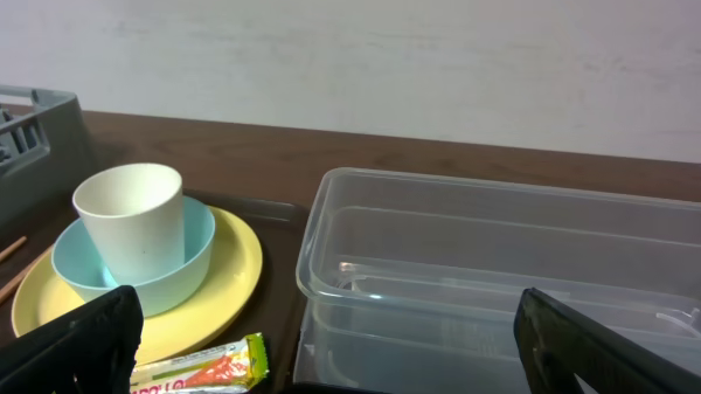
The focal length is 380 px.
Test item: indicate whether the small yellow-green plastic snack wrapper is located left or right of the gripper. Left
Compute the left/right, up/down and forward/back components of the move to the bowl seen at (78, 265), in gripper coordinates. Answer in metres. Left by 0.188 metres, down by 0.106 metres and forward by 0.161 metres
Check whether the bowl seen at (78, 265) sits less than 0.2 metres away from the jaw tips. No
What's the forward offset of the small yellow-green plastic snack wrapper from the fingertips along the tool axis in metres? Around 0.096 metres
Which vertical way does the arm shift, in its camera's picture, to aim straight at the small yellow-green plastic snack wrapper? Down
